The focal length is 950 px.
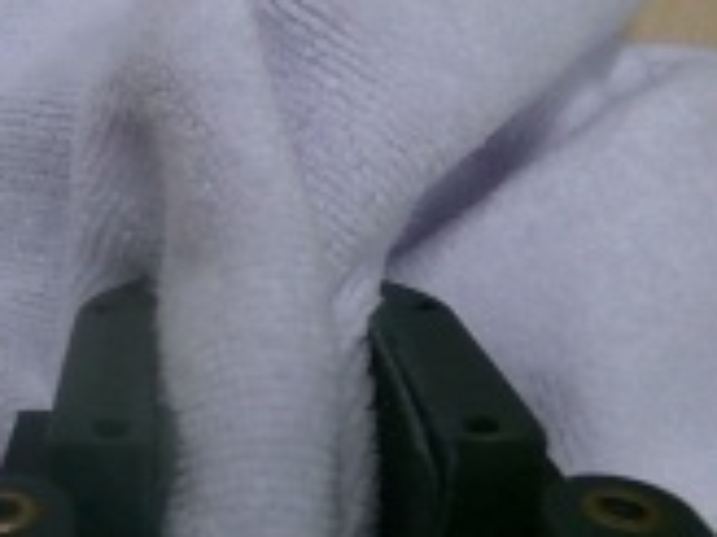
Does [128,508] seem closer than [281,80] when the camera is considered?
Yes

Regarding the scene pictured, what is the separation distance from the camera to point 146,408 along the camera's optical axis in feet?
0.251

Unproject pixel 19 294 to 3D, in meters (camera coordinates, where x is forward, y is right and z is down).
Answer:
(0.116, -0.043, 0.003)

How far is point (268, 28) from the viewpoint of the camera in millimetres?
107

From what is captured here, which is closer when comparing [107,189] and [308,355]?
[308,355]

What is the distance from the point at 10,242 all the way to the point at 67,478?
59 mm

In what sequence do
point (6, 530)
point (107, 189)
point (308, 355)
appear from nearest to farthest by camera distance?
point (6, 530) < point (308, 355) < point (107, 189)

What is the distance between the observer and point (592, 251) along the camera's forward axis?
0.146m

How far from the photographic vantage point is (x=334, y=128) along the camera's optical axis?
4.20 inches

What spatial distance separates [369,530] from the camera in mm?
87

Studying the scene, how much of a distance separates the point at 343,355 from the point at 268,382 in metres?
0.010

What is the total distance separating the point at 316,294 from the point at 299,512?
0.021 meters

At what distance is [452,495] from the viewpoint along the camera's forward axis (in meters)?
0.075

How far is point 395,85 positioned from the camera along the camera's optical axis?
0.372ft

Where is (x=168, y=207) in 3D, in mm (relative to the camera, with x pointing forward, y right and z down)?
(98, -20, -6)

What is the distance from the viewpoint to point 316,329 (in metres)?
0.089

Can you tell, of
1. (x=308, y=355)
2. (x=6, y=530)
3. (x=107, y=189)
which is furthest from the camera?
(x=107, y=189)

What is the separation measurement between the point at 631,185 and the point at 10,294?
0.096 m

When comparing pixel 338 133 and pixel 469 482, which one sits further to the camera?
pixel 338 133

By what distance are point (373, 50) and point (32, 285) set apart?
51 millimetres

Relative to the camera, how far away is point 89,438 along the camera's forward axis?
0.071m

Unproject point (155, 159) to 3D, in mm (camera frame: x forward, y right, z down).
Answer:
(103, -22, -12)

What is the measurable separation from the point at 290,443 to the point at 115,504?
18 millimetres
